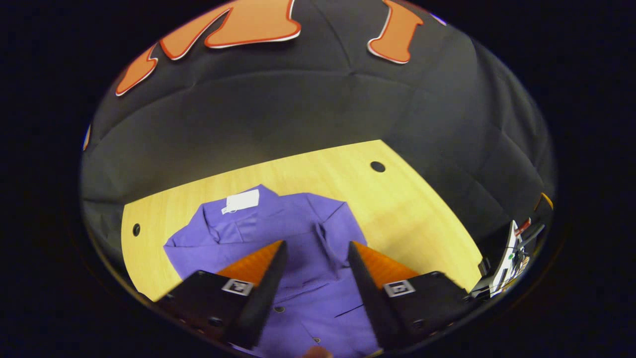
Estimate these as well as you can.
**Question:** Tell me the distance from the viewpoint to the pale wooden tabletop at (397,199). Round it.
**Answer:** 41 centimeters

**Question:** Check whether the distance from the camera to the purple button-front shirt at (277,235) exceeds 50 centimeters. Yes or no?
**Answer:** no

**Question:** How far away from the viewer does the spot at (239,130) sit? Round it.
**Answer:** 33 centimeters

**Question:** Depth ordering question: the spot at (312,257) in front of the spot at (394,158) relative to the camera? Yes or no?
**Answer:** yes

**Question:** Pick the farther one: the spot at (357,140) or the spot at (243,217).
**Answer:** the spot at (357,140)

